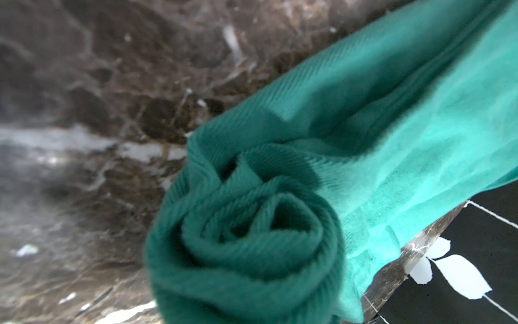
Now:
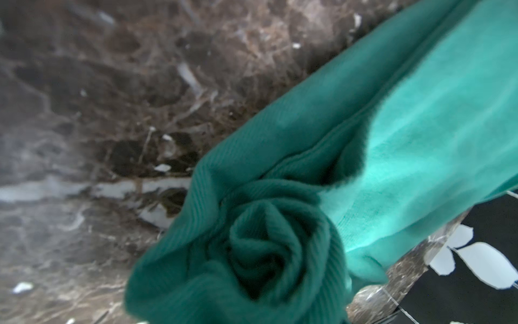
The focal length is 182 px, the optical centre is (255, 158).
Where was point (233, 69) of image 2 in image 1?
[274, 42]
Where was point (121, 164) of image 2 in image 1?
[152, 125]
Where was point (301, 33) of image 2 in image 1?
[339, 18]
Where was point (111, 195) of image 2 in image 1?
[136, 157]
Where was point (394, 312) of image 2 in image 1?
[373, 319]
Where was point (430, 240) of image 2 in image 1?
[413, 248]
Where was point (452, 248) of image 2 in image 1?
[430, 259]
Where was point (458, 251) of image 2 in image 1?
[436, 262]
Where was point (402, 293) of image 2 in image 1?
[383, 299]
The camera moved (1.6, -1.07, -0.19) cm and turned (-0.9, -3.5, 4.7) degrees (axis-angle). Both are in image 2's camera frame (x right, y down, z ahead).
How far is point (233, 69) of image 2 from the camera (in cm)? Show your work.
Same point in image 1: (274, 42)
Lens distortion: small, but non-square pixels can throw off triangulation
Depth ≈ 6.9 cm
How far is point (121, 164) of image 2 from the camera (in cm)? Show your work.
Same point in image 1: (152, 125)
Lens distortion: small
Without the rotation = (152, 125) rotated by (0.9, 3.5, -4.7) degrees = (164, 131)
Shift in x = 164 - 121 = 43 px
Pixels from centre = 164 - 255 = -91 px
Depth = (focal length · move right - pixels from centre · move ahead) / shift = (182 · 1.6 - (-91) · (-0.19)) / 43 = (291.2 - 17.29) / 43 = 273.91 / 43 = 6.4 cm
